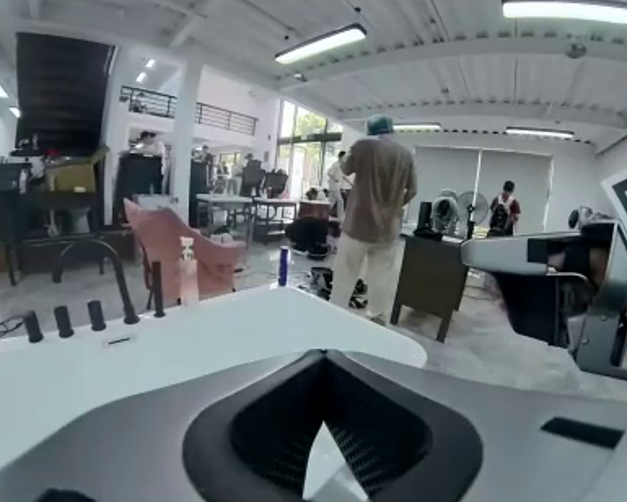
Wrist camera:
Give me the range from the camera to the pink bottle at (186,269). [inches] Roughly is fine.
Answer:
Roughly 31 inches from the viewpoint.
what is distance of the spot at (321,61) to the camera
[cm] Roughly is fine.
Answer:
Depth: 293 centimetres.
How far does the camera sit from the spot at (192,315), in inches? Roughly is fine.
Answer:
Around 33 inches.
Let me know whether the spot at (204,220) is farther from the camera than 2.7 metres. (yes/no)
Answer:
Yes
